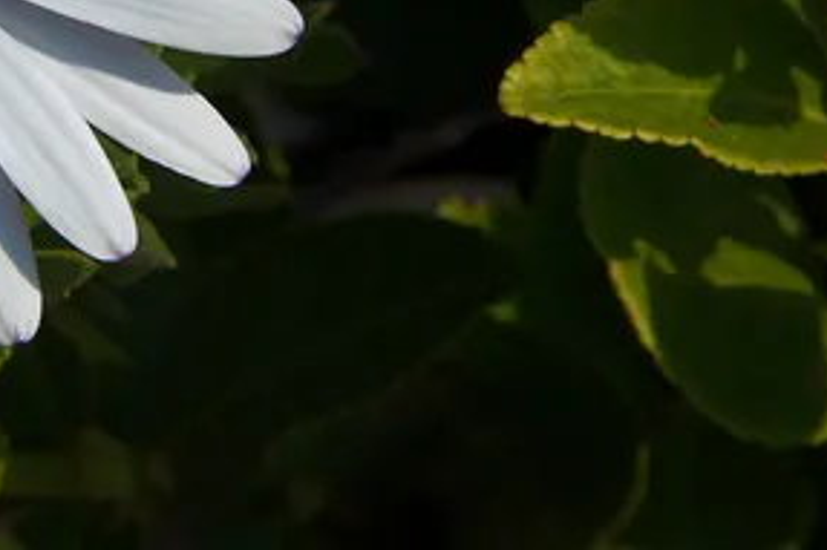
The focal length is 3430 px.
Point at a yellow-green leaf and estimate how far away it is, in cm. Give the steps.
Position in the image: (687, 70)
Endpoints: (528, 50), (825, 93)
Size in pixels = sqrt((825 - 528)^2 + (93 - 50)^2) = 300 px
True size: about 2.2 cm
Depth = focal length * true size / size in pixels = 3430 * 2.2 / 300 = 25.2 cm
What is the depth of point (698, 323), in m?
0.264
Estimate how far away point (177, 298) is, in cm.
28.8
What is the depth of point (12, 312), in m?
0.221
